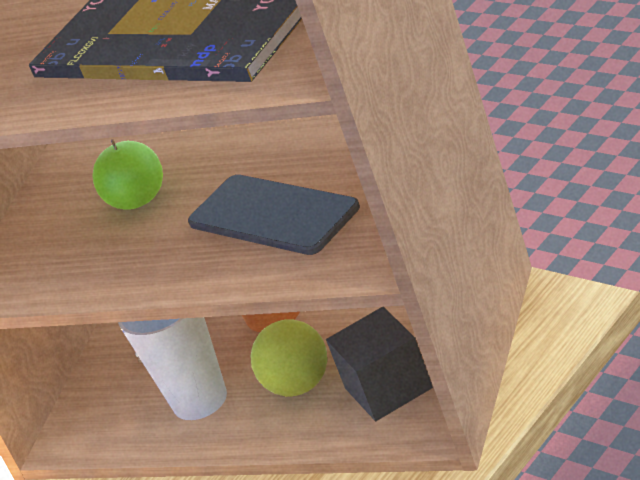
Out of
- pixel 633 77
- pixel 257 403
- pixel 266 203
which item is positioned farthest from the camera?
pixel 633 77

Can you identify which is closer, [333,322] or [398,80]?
[398,80]

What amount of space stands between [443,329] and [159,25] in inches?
12.67

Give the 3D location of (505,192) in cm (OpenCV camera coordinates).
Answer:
(16.2, -4.2, 158.7)

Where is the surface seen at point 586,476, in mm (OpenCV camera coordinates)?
(340, 302, 2314)

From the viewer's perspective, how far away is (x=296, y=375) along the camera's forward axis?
154.6 centimetres

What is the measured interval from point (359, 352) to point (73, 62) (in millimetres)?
341

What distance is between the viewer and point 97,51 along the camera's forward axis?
139.7 cm

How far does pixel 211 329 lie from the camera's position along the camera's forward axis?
1699 millimetres

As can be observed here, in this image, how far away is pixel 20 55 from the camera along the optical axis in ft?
4.79

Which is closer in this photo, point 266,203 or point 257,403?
point 266,203

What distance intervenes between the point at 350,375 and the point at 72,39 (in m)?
0.36

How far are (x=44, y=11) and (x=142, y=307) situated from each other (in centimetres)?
26.7

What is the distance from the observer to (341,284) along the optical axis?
1391mm

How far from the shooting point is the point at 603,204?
275.2 centimetres

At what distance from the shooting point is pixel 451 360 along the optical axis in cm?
142.1

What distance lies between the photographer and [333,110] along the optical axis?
49.78 inches
